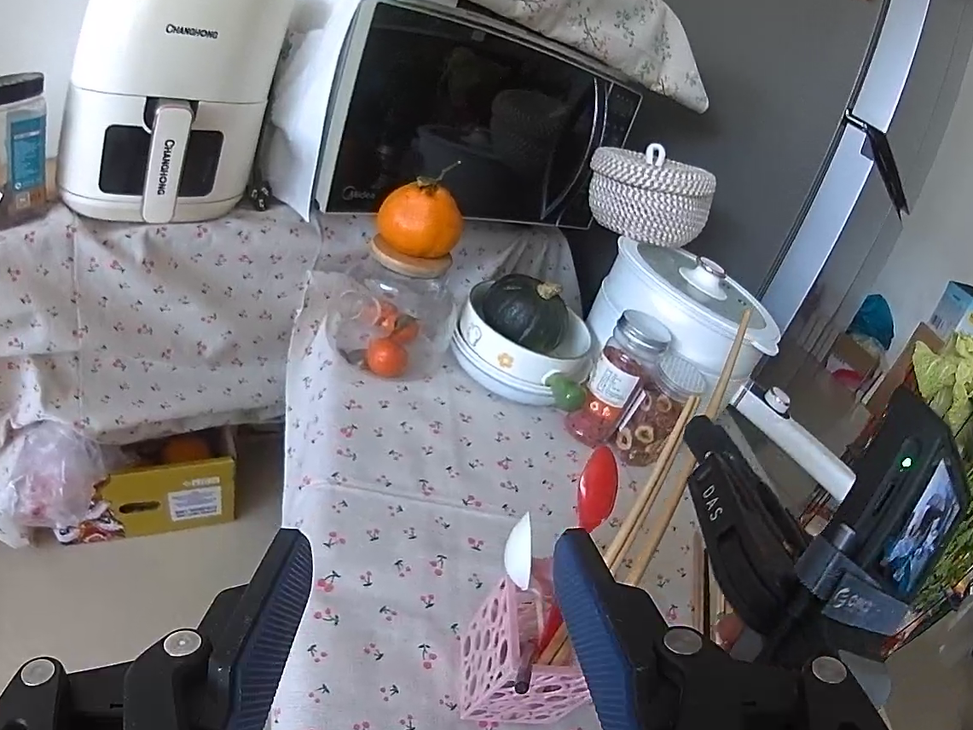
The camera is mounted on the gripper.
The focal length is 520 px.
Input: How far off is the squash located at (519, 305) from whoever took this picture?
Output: about 55.4 cm
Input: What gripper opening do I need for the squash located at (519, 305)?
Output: about 10.1 cm
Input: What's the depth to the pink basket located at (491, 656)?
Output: about 27.9 cm
